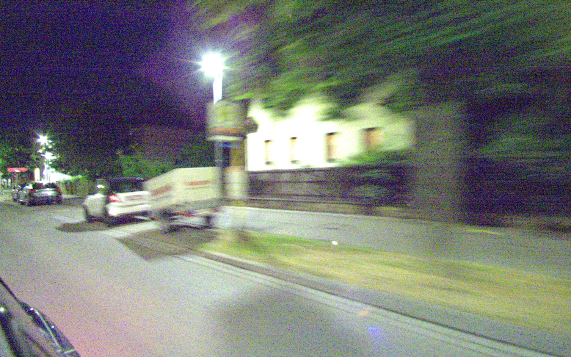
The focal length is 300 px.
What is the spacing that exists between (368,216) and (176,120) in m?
29.2

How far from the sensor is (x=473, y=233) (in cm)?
624

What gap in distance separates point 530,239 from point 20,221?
52.2 feet

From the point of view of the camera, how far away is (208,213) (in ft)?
25.9

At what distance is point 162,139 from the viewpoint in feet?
102

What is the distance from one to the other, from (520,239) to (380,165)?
12.4ft

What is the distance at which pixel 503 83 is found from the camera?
4452mm

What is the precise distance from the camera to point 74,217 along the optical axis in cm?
1217

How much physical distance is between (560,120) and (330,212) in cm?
598

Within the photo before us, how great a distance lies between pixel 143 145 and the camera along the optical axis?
97.7 feet

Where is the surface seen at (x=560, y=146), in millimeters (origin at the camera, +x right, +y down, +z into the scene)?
(5852, -626, 6207)

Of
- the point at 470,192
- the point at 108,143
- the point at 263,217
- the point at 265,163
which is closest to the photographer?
the point at 470,192

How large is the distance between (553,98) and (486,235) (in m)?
3.42

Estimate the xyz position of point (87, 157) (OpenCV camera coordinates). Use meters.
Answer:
(-16.18, -1.62, 24.79)

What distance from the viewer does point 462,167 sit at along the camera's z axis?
7375 mm

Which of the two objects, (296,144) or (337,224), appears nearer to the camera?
(337,224)

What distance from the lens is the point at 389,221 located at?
7.96 m

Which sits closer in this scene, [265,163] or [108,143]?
[265,163]

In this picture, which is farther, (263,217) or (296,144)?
(296,144)

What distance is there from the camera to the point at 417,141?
11793mm

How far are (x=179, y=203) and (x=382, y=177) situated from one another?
5.62 metres

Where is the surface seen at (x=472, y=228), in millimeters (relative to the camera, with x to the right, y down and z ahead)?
(4317, 1110, 6696)

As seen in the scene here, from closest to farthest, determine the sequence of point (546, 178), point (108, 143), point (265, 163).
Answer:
point (546, 178) < point (265, 163) < point (108, 143)
